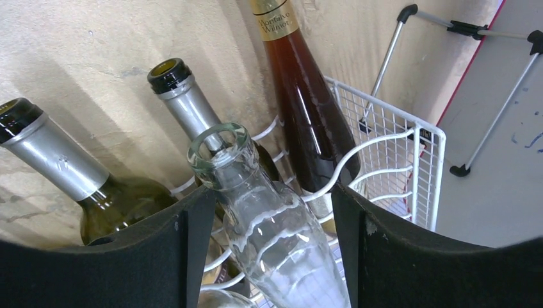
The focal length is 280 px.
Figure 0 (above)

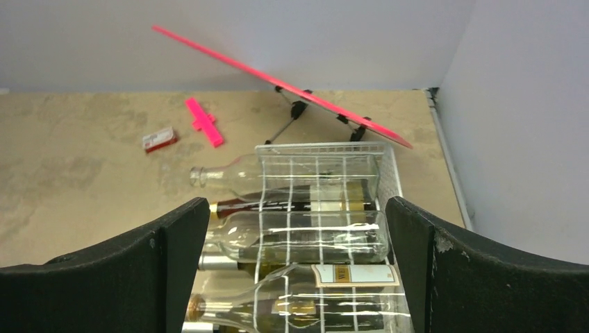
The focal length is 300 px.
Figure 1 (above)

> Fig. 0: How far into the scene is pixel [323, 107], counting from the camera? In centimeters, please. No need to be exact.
24
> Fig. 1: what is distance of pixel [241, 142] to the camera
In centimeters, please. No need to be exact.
65
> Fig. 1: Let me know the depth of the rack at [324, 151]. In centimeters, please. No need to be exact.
46
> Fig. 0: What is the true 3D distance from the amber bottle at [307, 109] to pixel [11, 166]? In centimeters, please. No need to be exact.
23
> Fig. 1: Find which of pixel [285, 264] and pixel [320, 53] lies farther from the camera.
pixel [320, 53]
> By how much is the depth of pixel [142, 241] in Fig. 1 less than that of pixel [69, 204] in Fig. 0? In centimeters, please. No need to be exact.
15
